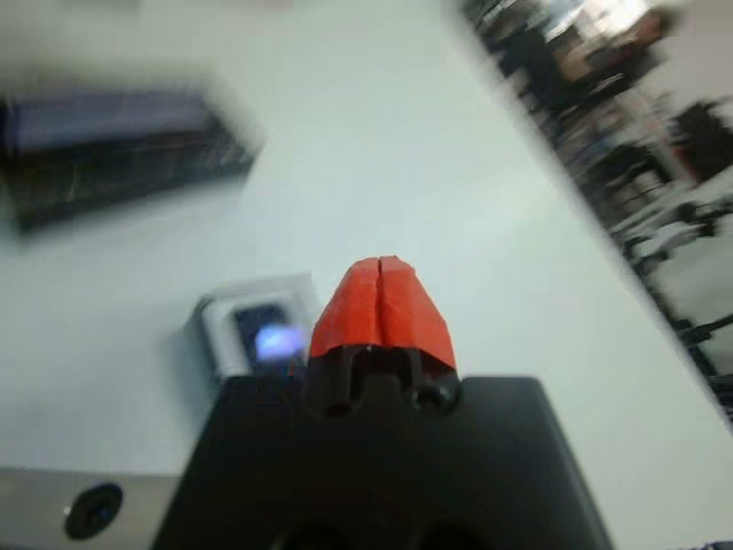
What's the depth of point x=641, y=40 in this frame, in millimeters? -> Around 2103 mm
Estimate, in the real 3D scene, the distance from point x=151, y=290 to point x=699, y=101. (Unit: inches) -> Around 178.2 in
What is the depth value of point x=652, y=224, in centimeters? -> Around 256.2 cm
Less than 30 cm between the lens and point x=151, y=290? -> Yes
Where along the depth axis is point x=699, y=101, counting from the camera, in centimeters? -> Around 300.7 cm
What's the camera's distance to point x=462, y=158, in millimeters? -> Around 391 mm
